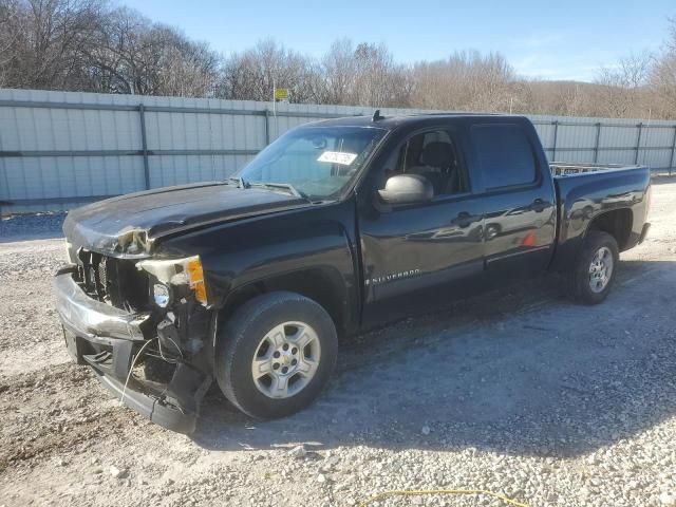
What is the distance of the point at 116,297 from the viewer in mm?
3324

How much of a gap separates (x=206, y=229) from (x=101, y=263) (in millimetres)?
727

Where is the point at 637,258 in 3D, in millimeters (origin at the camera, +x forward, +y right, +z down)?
(8086, 4347, 69)

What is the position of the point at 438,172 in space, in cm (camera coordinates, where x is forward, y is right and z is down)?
(446, 81, -65)

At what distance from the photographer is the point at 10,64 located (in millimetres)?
25281

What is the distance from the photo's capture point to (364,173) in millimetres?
3930

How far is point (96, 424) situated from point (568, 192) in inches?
177

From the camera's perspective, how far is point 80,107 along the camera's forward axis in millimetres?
12742

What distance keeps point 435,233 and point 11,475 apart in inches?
121

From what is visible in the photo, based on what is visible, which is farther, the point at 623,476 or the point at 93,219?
the point at 93,219

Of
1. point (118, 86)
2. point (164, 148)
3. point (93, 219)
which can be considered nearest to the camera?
point (93, 219)

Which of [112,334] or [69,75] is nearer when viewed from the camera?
[112,334]

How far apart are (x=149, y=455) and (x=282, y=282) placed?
129 cm

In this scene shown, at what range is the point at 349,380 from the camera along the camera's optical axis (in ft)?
13.5

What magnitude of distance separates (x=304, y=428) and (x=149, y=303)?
1216mm

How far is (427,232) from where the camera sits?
13.6 feet

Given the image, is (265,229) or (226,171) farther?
(226,171)

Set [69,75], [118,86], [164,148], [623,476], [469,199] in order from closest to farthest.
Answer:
[623,476], [469,199], [164,148], [69,75], [118,86]

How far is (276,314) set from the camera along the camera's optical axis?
334 cm

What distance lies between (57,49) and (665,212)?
30.1m

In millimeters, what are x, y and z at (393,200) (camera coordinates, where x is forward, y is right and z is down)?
(3857, 384, -369)

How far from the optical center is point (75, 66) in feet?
107

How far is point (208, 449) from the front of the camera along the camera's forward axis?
3.25m
